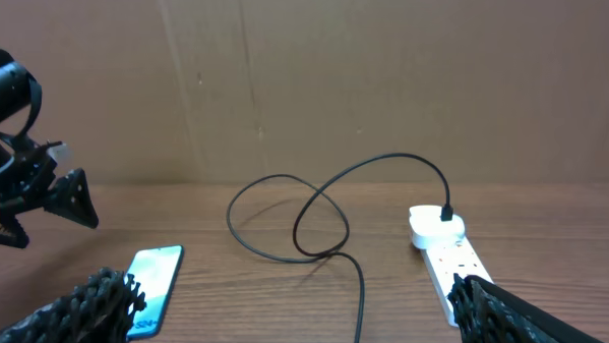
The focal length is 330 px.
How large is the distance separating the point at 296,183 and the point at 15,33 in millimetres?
608

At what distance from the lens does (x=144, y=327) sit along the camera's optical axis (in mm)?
393

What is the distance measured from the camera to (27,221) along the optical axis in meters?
0.64

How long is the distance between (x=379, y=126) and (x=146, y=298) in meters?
0.47

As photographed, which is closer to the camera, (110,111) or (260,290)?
(260,290)

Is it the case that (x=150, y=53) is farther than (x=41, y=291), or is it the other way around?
(x=150, y=53)

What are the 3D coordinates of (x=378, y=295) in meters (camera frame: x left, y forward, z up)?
(-0.094, 0.418, -0.157)

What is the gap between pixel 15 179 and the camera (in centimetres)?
36.5

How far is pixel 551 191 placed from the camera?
59.3cm

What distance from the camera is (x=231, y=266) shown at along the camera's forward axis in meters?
0.49

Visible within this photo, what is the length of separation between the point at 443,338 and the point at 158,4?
0.65 meters

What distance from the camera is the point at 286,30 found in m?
0.55

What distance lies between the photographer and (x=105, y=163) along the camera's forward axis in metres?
0.73

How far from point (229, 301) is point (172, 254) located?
136mm

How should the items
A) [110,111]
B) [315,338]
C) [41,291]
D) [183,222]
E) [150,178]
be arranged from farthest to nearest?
1. [150,178]
2. [110,111]
3. [183,222]
4. [41,291]
5. [315,338]

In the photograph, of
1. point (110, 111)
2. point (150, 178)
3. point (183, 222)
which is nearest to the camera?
point (183, 222)

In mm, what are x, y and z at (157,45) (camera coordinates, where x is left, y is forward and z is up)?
(267, 590, 229)

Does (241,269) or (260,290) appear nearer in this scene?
(260,290)

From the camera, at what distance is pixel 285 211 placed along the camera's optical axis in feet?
1.97

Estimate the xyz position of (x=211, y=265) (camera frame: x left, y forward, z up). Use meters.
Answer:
(0.138, 0.491, -0.139)

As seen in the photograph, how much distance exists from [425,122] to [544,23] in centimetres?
22.5

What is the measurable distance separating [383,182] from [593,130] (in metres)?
0.37

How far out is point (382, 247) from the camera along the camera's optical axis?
0.50m
